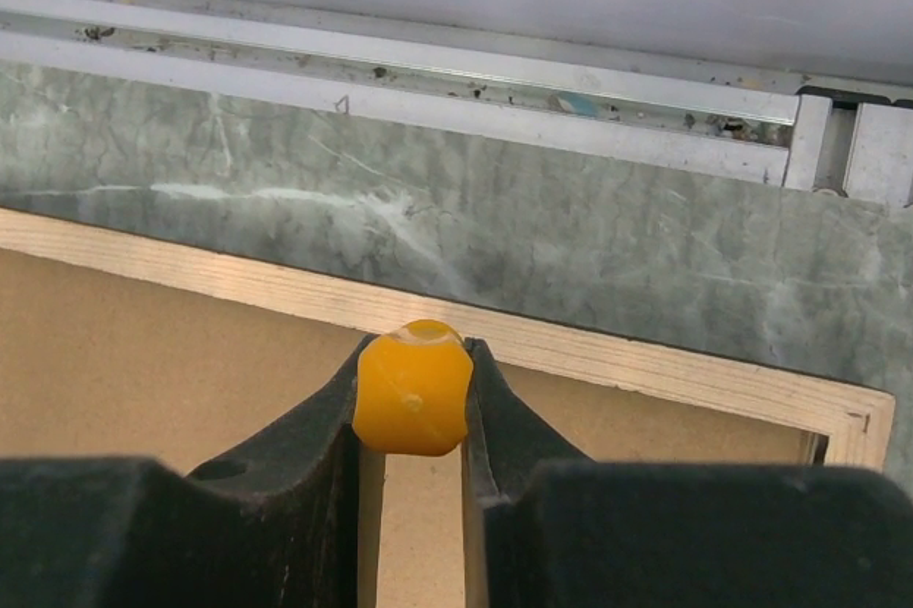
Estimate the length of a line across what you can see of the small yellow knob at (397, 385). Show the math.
True span ~ 1.7 cm
Endpoints: (358, 382), (467, 391)
Apparent span = sqrt((467 - 358)**2 + (391 - 382)**2) = 109 px
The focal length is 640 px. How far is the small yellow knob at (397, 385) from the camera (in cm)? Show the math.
Distance from the camera = focal length * true span / apparent span = 640 * 1.7 / 109 = 10.0 cm
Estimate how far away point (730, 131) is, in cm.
22.8
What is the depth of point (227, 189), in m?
0.237
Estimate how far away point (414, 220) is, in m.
0.223
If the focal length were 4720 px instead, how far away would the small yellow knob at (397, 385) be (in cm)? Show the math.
Distance from the camera = focal length * true span / apparent span = 4720 * 1.7 / 109 = 73.6 cm
